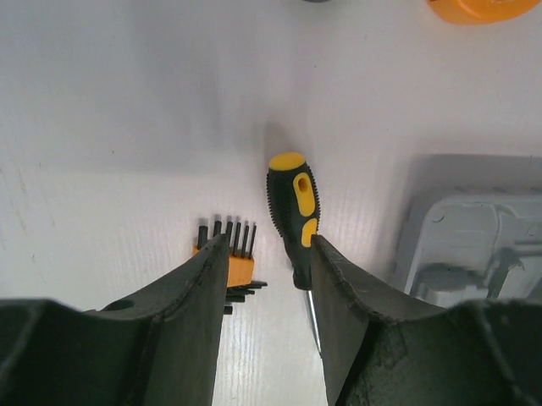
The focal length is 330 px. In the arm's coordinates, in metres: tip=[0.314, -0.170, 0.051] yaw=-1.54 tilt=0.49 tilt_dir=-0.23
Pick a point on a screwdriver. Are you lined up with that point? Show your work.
Screwdriver: pixel (292, 194)
Spot straight below the gripper: (259, 209)
Error right in the picture ≈ 0.014 m
Error up in the picture ≈ 0.017 m
Picture right, in the arm's axes = (cos(yaw), sin(yaw)) = (cos(-1.54), sin(-1.54)) = (0.031, -1.000)
Picture up, in the arm's axes = (-sin(yaw), cos(yaw)) = (1.000, 0.031)
Move = error right · picture right + error up · picture up = 0.014 · (0.031, -1.000) + 0.017 · (1.000, 0.031) = (0.017, -0.013) m
Target = tip + move = (0.314, -0.170) + (0.017, -0.013) = (0.331, -0.183) m
Length of the move = √(0.017² + (-0.013)²) = 0.021 m
Lined up (within 0.02 m)? 0.021 ≥ 0.02, so no
